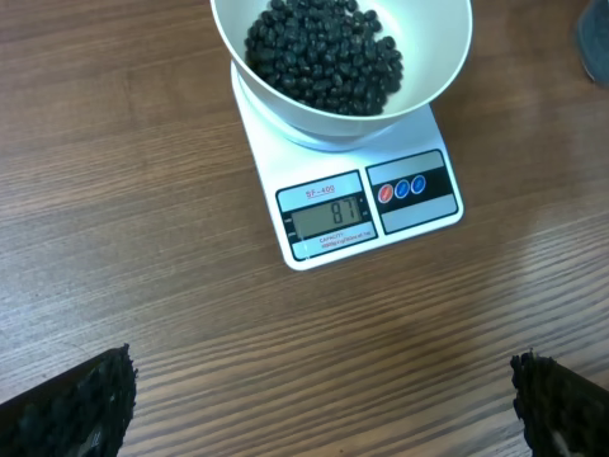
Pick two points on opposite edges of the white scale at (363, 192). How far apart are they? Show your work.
True span ≈ 14.9 cm
Edge pixels: (259, 170), (433, 118)
Span in the image = √((433 - 259)² + (170 - 118)²) = 182 px
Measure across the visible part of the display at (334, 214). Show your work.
True span ≈ 5.1 cm
Edge pixels: (294, 226), (357, 208)
Span in the image = √((357 - 294)² + (226 - 208)²) = 66 px
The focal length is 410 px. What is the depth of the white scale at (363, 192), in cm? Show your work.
Distance from the camera = focal length · true span / span in the image = 410 · 14.9 / 182 = 33.6 cm
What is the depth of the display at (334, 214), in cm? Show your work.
Distance from the camera = focal length · true span / span in the image = 410 · 5.1 / 66 = 31.7 cm
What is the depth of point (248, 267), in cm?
31.3
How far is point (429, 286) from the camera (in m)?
0.336
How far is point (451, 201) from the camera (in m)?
0.334
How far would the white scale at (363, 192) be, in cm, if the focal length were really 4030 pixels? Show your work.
Distance from the camera = focal length · true span / span in the image = 4030 · 14.9 / 182 = 329.9 cm
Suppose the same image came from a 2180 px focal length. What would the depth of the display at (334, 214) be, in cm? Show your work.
Distance from the camera = focal length · true span / span in the image = 2180 · 5.1 / 66 = 168.5 cm
